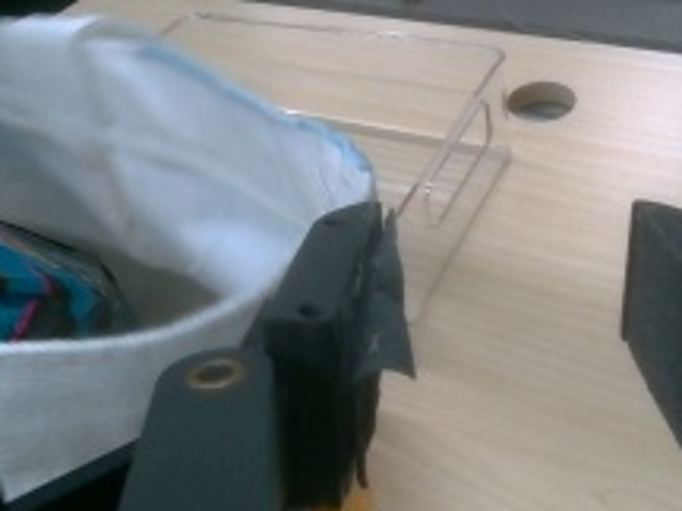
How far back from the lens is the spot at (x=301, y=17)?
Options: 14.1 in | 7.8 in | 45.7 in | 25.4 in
25.4 in
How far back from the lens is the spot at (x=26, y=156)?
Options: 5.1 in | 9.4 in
9.4 in
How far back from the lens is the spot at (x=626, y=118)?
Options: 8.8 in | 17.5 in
17.5 in
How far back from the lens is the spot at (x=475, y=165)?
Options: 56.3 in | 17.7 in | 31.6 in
17.7 in
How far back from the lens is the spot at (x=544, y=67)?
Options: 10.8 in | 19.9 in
19.9 in
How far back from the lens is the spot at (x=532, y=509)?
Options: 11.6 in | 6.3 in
11.6 in
